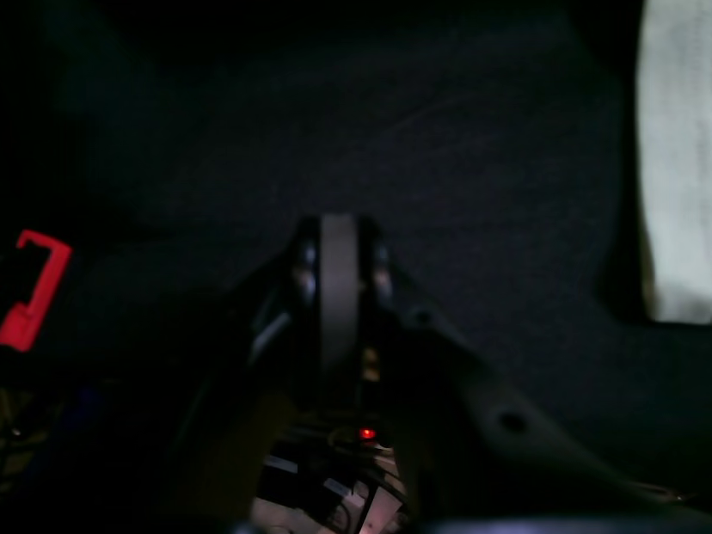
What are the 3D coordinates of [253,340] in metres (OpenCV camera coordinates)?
(-0.018, 0.013, 0.079)

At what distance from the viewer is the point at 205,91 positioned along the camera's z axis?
8.27 inches

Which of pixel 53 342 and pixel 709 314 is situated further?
pixel 53 342

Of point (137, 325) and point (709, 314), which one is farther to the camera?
point (137, 325)

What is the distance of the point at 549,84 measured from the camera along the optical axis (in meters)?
0.17

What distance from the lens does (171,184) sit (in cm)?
21.2

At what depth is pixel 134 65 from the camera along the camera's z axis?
0.709 feet

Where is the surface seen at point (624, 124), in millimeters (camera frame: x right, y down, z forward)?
(88, -47, 157)

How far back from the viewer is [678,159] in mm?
148

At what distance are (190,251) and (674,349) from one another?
0.18 m

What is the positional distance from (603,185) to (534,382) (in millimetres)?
68

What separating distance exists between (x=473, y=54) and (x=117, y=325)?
192 mm

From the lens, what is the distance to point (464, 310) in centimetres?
16.4

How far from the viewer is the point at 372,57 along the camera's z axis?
0.19 m

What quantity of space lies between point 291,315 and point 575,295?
0.10 metres

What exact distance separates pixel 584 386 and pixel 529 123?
0.09 m

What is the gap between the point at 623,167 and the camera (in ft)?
0.51

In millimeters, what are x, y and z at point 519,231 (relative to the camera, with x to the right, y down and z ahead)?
(56, -12, 162)

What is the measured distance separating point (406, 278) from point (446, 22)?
129mm

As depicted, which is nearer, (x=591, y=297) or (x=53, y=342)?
(x=591, y=297)

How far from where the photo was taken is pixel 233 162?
205 millimetres
